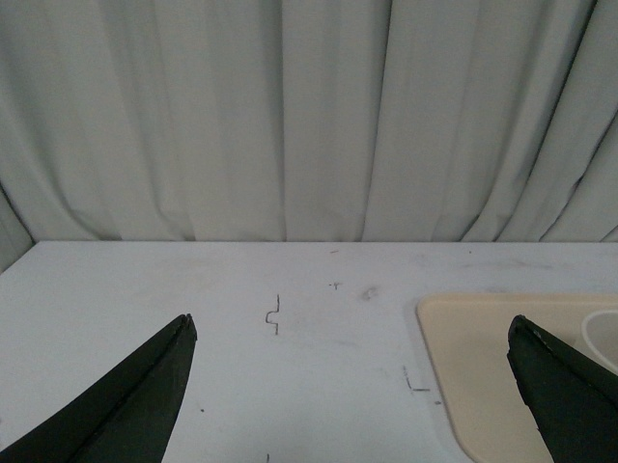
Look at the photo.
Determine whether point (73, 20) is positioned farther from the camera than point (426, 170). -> No
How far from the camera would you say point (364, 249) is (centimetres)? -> Roughly 59.5 centimeters
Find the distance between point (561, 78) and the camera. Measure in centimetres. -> Roughly 46.8 centimeters
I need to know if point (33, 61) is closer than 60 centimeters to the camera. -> Yes
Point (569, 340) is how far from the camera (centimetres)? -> Roughly 43.4 centimeters
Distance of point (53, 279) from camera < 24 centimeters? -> No
